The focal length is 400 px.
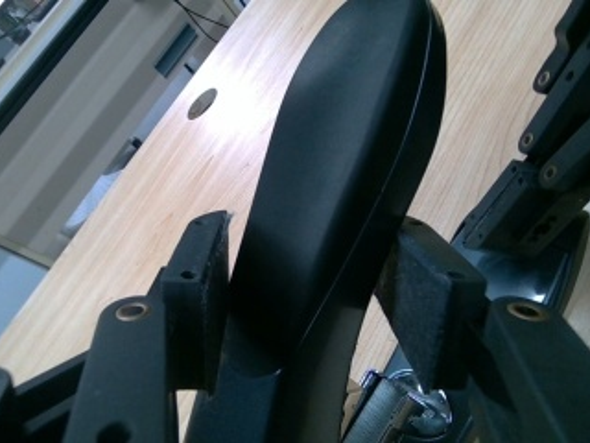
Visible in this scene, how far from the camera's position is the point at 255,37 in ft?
1.634

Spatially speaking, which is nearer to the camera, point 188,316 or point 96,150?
point 188,316

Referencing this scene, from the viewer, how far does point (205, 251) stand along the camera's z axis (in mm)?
81

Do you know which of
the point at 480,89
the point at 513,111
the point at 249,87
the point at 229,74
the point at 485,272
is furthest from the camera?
the point at 229,74

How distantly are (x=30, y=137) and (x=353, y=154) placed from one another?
4.844ft

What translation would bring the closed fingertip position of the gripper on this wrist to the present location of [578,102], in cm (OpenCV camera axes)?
(9.2, -4.6, 2.4)

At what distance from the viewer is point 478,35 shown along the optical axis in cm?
27.9

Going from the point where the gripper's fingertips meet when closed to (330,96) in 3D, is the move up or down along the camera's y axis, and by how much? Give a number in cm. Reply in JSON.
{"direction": "up", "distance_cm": 3.2}

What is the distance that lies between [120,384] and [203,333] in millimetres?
23

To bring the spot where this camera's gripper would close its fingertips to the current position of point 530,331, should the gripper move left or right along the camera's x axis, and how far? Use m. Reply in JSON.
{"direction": "right", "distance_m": 0.035}

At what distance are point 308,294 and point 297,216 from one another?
0.050ft

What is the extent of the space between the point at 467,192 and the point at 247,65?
33.2 cm

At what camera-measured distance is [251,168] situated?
1.154 ft

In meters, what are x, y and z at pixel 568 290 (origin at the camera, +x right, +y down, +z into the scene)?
(0.109, 0.028, 0.169)

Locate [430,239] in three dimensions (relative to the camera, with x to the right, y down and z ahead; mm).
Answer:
(28, 4, 87)

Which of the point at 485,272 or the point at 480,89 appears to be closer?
the point at 485,272

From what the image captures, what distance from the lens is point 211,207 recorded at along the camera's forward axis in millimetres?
356

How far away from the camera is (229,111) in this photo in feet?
1.419

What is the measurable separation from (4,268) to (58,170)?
36.5 centimetres

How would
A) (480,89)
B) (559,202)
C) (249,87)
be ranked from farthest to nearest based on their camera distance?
1. (249,87)
2. (480,89)
3. (559,202)

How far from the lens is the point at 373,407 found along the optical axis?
15.3 centimetres

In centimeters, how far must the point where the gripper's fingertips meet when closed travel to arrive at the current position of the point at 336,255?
3.9

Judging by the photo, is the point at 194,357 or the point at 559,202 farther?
the point at 559,202

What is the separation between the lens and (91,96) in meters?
1.334

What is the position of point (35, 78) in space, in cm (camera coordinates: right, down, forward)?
(-64.0, -35.4, 93.3)

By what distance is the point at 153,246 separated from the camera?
1.242 ft

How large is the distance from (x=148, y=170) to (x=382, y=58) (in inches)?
17.66
